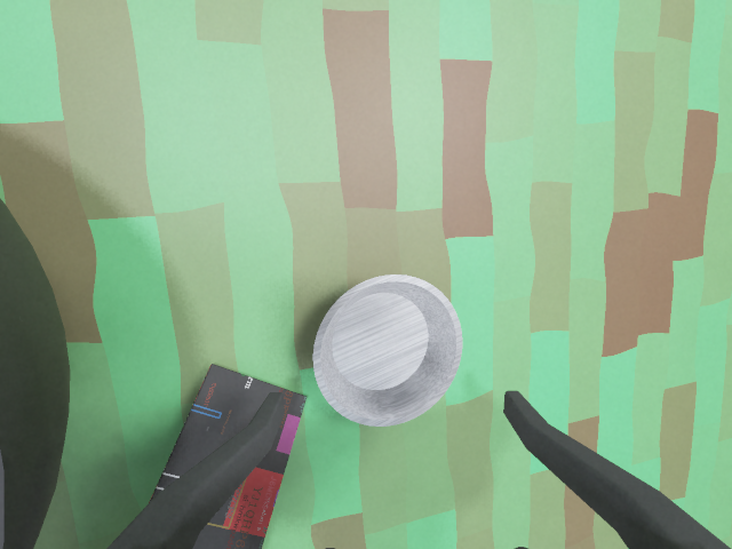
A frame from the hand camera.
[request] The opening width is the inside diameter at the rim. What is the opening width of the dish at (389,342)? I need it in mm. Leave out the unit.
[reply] 72
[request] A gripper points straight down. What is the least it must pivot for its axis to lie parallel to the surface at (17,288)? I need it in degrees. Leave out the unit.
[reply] 11
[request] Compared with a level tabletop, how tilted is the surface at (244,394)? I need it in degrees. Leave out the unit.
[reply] 33
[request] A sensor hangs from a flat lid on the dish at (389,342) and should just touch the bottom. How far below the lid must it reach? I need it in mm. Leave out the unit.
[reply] 16
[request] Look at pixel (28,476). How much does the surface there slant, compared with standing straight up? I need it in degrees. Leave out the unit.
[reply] 3
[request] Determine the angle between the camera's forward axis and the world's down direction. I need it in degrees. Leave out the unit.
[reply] 17
